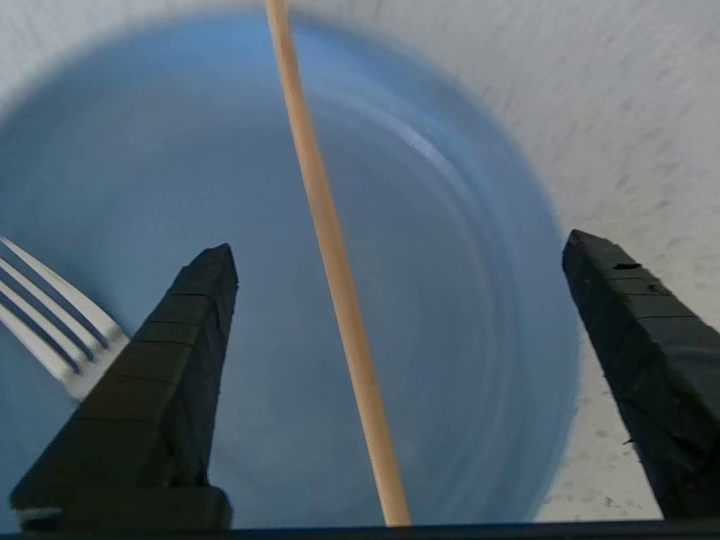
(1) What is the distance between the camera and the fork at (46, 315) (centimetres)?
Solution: Roughly 16.9 centimetres.
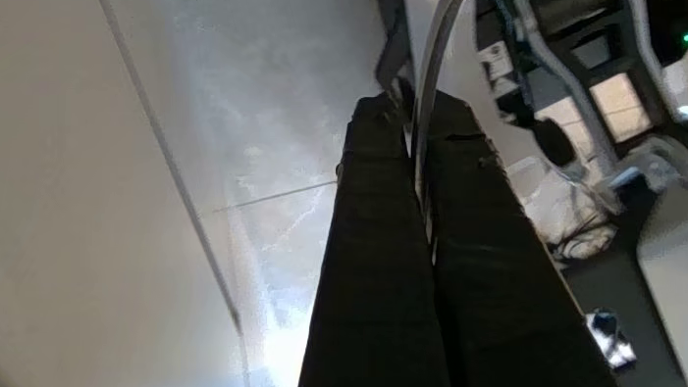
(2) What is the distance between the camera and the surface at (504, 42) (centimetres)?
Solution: Roughly 87.3 centimetres.
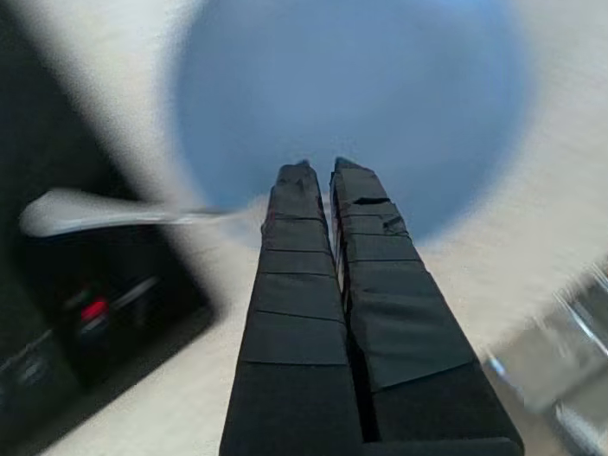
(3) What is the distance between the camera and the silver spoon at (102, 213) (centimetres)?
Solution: Roughly 34.2 centimetres.
